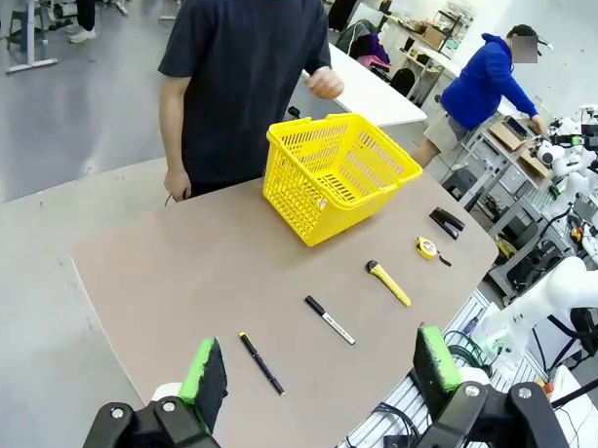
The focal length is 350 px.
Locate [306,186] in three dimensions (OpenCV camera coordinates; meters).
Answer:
(0.015, -0.076, 0.706)

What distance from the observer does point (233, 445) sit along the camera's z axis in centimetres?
47.7

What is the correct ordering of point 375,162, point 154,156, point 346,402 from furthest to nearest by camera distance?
point 154,156, point 375,162, point 346,402

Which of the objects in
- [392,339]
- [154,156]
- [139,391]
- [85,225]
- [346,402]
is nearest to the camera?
[139,391]

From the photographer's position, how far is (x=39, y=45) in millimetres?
2372

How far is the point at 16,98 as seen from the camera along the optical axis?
73.89 inches

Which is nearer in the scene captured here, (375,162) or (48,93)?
(375,162)

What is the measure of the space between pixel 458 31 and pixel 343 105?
134.33 inches

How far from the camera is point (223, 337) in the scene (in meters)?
0.59

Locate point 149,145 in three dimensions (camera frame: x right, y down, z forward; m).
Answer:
(-0.941, -0.503, 2.059)

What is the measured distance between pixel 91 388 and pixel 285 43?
1.39 meters

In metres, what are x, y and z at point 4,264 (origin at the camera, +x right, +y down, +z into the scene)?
(-1.390, 0.169, 1.240)

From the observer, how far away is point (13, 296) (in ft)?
3.87

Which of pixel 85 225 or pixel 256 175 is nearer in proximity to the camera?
pixel 256 175

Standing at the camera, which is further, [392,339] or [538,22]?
[538,22]

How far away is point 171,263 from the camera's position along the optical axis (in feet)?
2.13

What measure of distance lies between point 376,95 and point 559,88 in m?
3.23

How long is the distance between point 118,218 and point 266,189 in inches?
46.20

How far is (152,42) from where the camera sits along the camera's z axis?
3.03 metres

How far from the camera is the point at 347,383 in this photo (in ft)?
2.04

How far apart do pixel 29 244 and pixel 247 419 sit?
150.0 centimetres

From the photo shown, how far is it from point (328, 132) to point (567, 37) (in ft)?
13.14

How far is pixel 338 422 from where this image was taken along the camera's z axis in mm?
563
